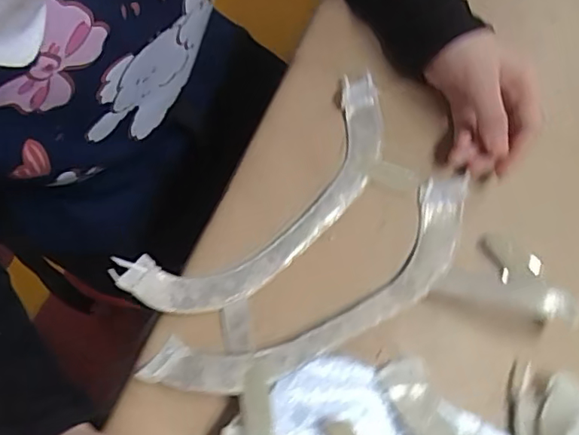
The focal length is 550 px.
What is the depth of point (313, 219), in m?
0.400
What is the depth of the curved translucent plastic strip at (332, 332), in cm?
37.6
